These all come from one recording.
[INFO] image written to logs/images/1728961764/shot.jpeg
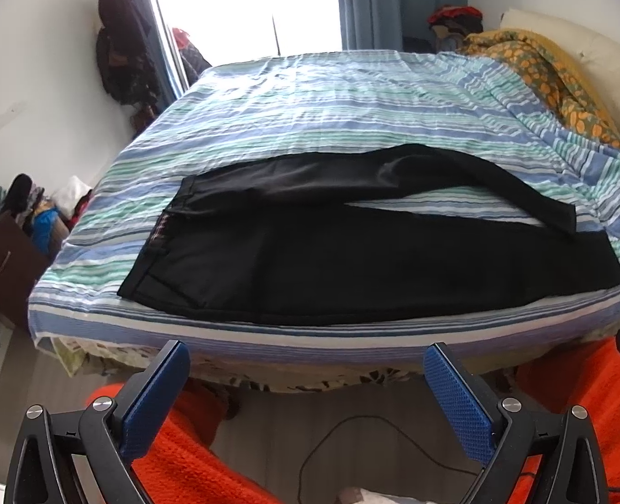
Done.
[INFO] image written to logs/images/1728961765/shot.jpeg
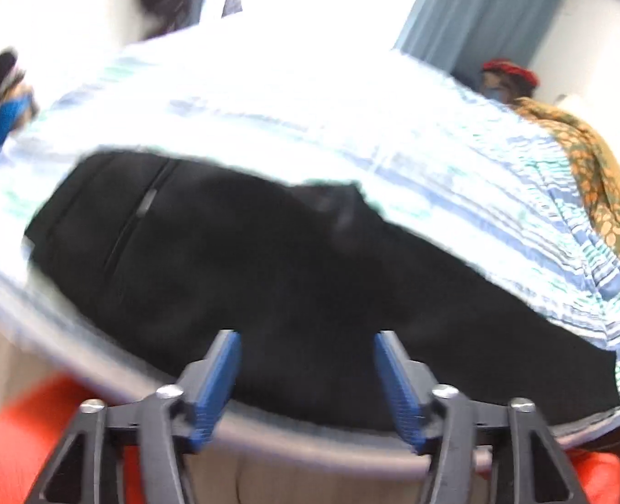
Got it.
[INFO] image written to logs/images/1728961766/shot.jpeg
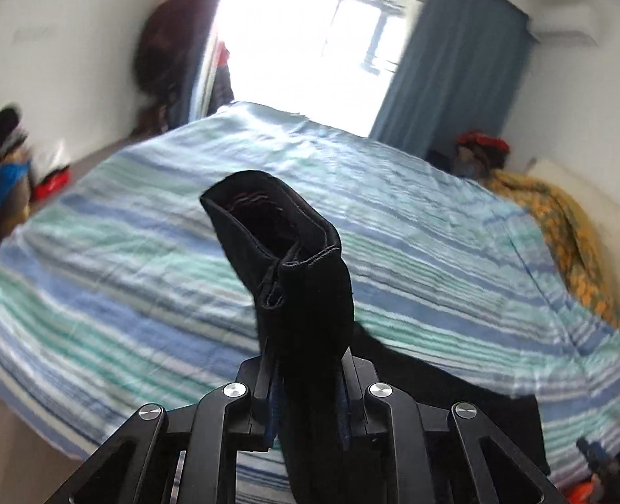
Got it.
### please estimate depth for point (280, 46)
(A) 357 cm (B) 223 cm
B

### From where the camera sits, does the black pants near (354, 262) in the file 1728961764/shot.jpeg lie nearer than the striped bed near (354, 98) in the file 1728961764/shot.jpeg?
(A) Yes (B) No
A

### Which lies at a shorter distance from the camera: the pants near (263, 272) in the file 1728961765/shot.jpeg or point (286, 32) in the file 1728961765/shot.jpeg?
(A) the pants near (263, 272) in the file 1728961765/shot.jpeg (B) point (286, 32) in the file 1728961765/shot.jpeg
A

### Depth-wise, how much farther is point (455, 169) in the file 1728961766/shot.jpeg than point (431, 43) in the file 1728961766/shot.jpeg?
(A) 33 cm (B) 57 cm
B

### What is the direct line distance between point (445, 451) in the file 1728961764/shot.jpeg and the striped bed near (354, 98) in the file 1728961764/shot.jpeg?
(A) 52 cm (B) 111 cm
B

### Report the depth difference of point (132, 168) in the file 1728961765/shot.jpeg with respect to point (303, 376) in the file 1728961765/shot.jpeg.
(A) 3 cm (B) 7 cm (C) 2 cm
B

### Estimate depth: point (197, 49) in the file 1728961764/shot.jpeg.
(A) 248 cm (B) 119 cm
A

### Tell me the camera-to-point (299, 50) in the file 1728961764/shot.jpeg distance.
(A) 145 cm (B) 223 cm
B

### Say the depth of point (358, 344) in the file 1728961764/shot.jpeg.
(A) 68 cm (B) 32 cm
B

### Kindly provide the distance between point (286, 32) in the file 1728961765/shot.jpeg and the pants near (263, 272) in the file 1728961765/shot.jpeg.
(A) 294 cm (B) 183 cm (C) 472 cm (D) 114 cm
D

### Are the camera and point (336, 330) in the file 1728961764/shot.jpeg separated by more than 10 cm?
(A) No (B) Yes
B

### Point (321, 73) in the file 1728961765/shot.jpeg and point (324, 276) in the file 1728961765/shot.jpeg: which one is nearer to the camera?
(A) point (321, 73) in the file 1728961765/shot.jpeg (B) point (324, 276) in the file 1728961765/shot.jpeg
B

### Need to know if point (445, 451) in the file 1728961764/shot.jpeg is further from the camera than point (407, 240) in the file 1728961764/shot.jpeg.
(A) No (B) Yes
B

